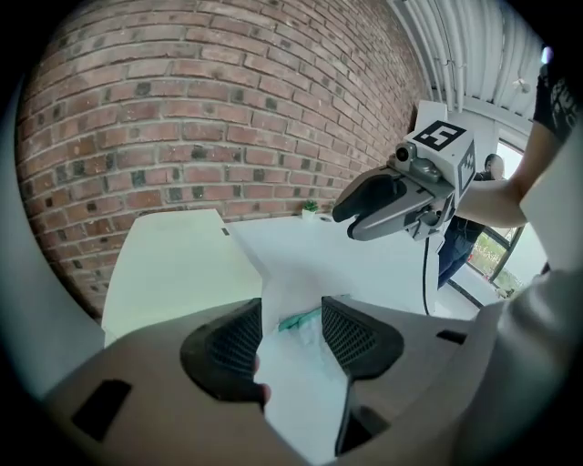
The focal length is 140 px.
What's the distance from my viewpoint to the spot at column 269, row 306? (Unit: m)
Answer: 0.228m
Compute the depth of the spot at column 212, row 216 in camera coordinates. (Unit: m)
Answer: 0.360m
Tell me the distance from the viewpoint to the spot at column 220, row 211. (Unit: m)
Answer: 0.428m
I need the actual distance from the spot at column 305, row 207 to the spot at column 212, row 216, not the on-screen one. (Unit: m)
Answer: 0.367m
